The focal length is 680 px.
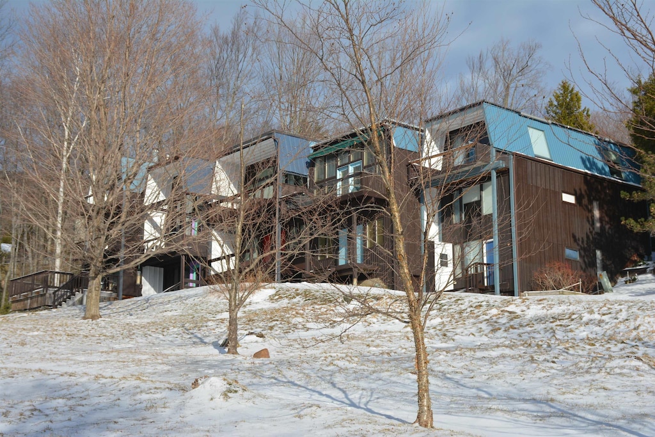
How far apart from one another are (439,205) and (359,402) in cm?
1722

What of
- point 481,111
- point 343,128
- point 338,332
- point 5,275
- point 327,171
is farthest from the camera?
point 5,275

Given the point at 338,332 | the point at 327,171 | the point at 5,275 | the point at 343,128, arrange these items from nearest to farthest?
the point at 343,128, the point at 338,332, the point at 327,171, the point at 5,275

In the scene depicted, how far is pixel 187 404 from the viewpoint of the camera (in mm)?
11484

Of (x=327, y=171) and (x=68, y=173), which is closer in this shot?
(x=68, y=173)

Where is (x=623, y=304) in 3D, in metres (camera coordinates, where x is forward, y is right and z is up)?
(18.19, 7.86, -2.29)

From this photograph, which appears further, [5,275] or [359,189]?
[5,275]

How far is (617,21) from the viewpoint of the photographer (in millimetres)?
8133

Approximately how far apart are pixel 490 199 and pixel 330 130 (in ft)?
51.8

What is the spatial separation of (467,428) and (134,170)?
57.0ft

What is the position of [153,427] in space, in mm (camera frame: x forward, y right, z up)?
(10062, -2552, -3064)

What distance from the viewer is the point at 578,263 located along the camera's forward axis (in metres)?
27.9

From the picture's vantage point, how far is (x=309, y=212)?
91.6 feet

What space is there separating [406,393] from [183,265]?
20688 mm

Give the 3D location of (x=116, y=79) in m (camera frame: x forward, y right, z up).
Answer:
(24.66, -7.59, 5.02)

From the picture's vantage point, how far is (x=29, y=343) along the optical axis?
18.2 metres

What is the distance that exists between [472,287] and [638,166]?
10746mm

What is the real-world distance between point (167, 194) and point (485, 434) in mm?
29168

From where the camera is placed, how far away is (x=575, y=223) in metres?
28.2

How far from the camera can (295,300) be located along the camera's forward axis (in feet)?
82.6

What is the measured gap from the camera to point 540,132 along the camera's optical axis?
28469mm

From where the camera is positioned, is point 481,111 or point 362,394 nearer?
point 362,394

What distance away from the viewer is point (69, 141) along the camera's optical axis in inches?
949
